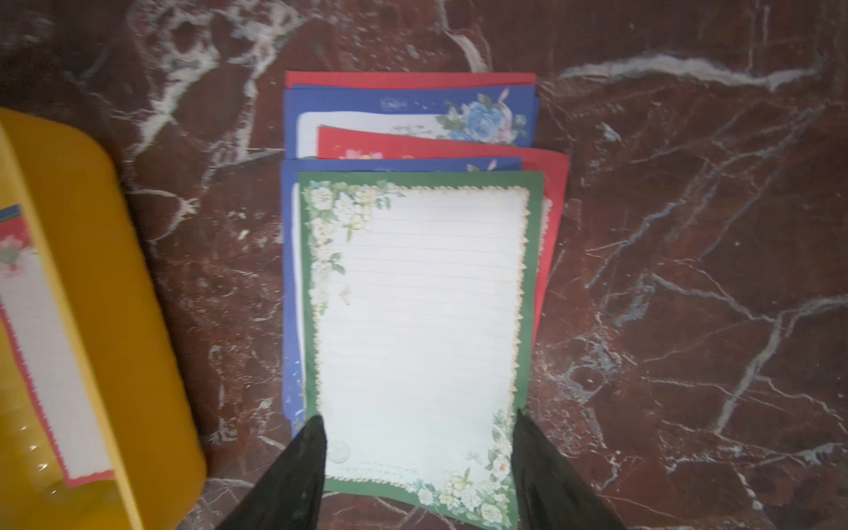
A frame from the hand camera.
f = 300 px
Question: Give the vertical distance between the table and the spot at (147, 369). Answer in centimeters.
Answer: 3.5

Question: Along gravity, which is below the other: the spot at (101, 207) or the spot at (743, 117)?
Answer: spot at (743, 117)

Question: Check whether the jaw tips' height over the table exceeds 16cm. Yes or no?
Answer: No

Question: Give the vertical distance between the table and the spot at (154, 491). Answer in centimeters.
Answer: 5.8

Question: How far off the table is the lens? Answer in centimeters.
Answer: 21.1

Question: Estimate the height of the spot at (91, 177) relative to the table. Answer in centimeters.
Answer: 3.0

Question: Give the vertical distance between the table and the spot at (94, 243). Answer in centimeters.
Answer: 4.4

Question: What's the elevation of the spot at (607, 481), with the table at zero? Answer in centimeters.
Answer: 0.0

